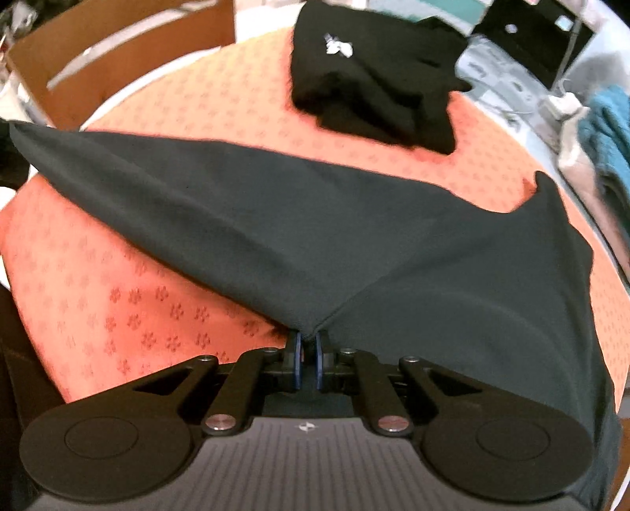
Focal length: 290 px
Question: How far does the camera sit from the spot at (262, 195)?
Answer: 0.20 m

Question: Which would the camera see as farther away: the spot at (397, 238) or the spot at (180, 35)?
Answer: The spot at (180, 35)

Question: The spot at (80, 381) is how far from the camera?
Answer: 0.16 m

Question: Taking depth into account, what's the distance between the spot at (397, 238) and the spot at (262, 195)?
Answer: 0.11 m

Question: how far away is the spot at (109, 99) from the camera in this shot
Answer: 0.37 m

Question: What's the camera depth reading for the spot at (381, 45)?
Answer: 0.28 m

